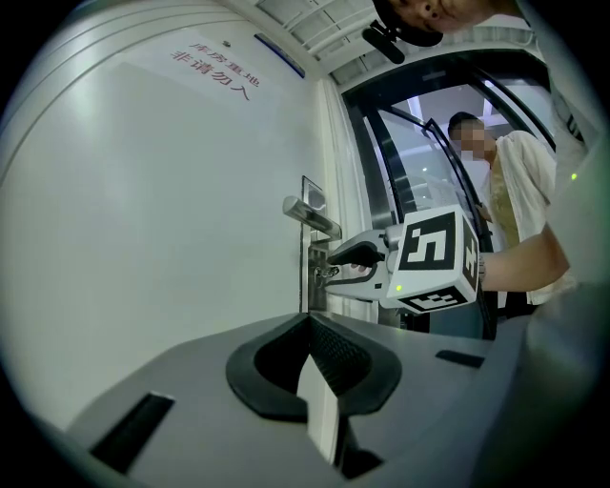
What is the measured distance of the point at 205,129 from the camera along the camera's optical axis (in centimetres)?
13.6

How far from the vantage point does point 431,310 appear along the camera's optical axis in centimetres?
10.8

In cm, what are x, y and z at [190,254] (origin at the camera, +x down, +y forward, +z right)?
(1.1, 11.9, -11.3)

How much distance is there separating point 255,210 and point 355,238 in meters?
0.153

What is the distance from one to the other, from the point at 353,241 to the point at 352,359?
174 millimetres

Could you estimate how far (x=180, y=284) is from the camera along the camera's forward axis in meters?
0.108

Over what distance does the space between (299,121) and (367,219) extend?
1.128 feet

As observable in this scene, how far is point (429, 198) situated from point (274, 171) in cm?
65.9

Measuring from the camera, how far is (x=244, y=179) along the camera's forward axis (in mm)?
179

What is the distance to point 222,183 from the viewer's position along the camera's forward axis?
0.154 m

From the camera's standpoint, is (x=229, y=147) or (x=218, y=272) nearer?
(x=218, y=272)

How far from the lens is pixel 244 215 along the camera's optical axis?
17.3 centimetres

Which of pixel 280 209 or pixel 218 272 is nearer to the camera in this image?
pixel 218 272

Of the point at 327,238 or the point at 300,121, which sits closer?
the point at 327,238

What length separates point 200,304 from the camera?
11.9 centimetres

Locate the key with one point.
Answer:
[326, 272]

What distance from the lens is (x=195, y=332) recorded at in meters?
0.108

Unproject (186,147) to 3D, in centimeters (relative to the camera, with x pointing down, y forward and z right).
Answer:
(-11.1, 11.9, -13.7)
